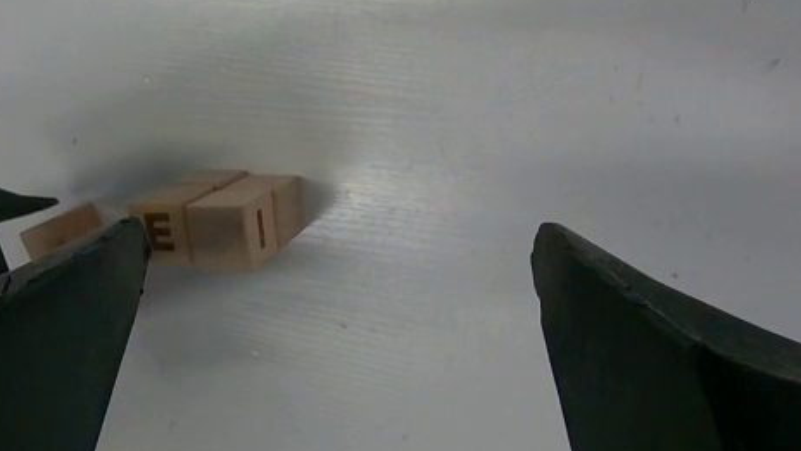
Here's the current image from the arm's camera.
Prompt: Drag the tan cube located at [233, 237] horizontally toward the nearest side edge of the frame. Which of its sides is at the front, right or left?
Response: left

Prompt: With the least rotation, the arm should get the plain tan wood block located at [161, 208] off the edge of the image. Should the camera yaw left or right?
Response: right

